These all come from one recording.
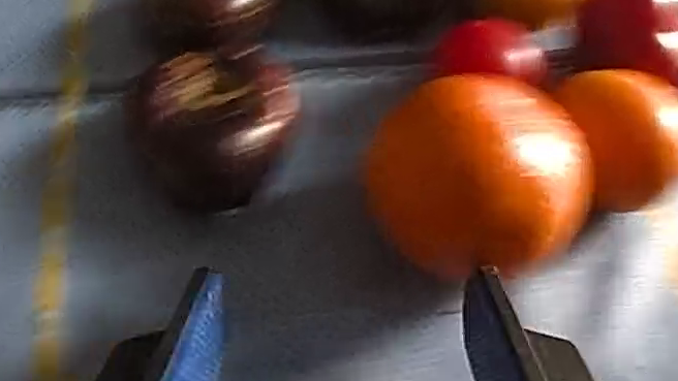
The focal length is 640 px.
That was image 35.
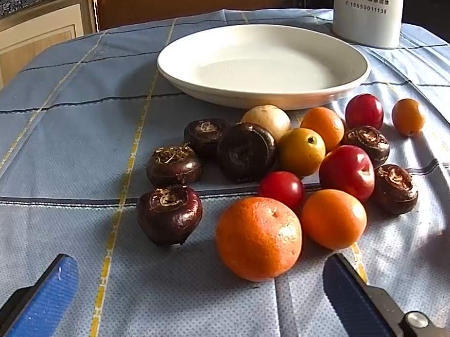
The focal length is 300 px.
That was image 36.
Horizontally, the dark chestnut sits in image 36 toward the right.
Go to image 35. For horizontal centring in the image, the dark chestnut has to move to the right.
